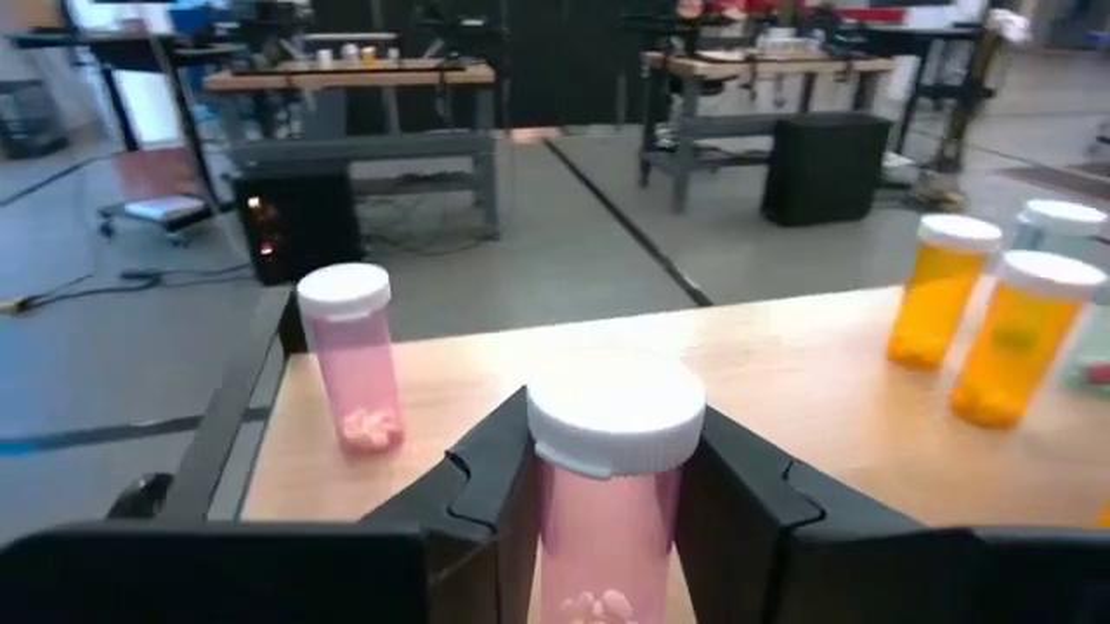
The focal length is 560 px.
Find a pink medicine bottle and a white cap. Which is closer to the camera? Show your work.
Pink medicine bottle: pixel (344, 288), depth ≈ 15.9 cm
White cap: pixel (614, 401), depth ≈ 8.2 cm
Comparison: 8.2 < 15.9
Closer to the camera: white cap
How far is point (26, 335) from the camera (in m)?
2.148
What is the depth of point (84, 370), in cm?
195.7
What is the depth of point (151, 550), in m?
0.034
